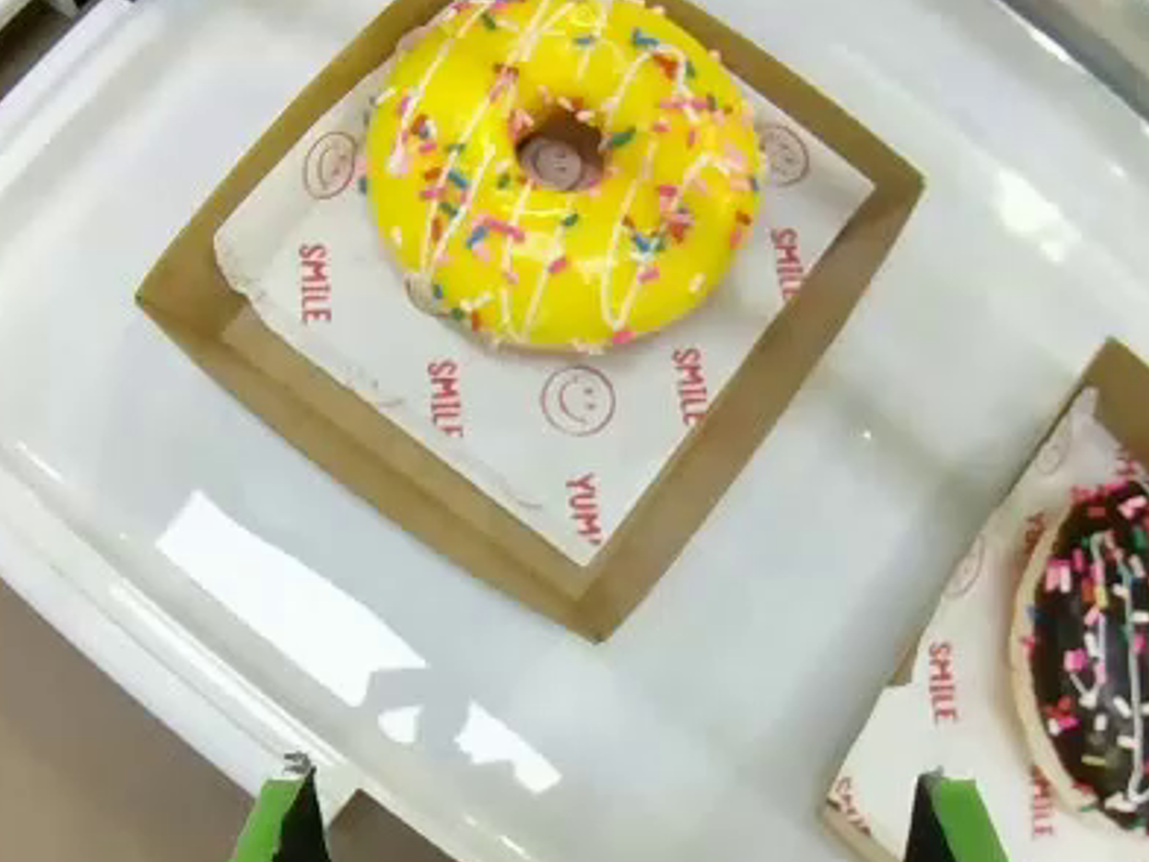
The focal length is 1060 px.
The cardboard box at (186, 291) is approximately 14 cm in width.
